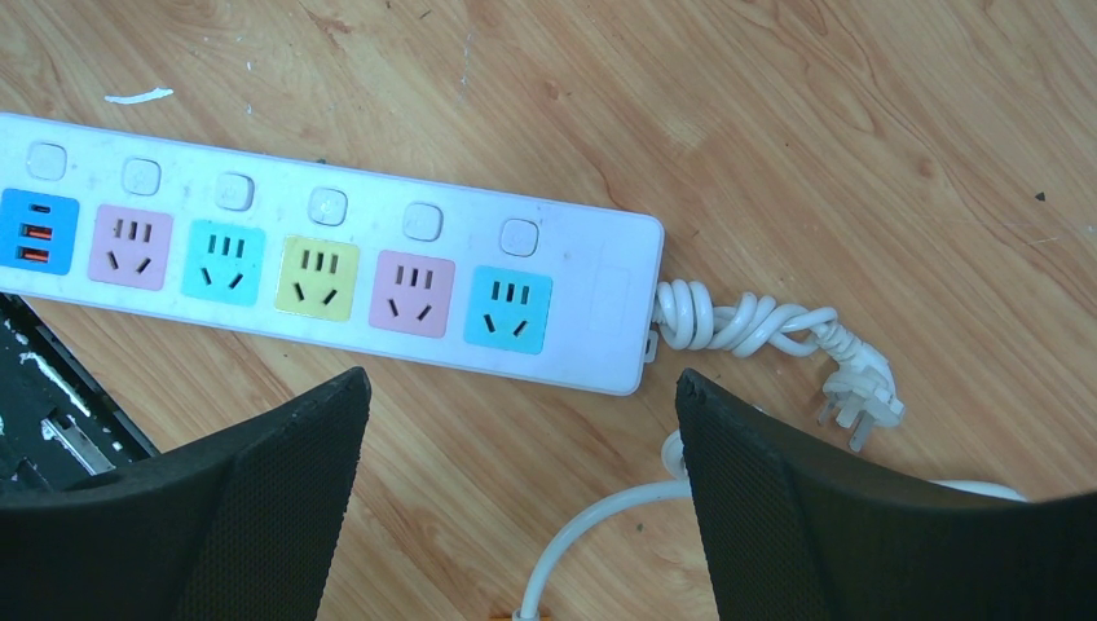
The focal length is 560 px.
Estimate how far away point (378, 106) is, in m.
0.268
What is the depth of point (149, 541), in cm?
6.7
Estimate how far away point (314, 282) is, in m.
0.239
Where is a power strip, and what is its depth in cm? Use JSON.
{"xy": [454, 277], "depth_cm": 23.8}
